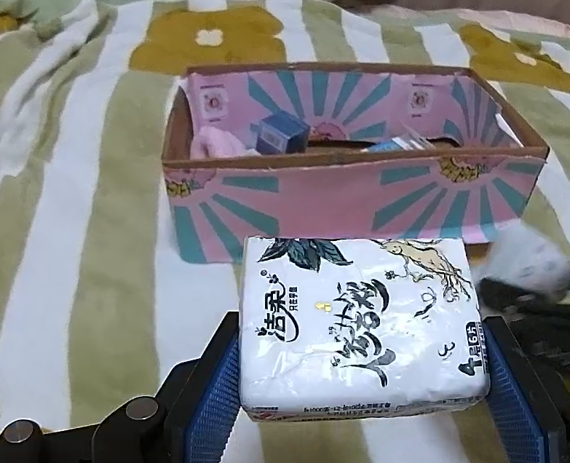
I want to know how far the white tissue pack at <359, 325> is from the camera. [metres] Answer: 0.108 m.
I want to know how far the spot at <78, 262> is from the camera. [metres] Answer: 0.388 m.
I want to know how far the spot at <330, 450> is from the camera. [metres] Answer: 0.292 m.
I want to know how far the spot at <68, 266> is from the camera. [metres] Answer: 0.385 m.
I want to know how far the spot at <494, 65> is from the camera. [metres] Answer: 0.690 m.
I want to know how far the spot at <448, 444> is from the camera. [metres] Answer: 0.289 m.
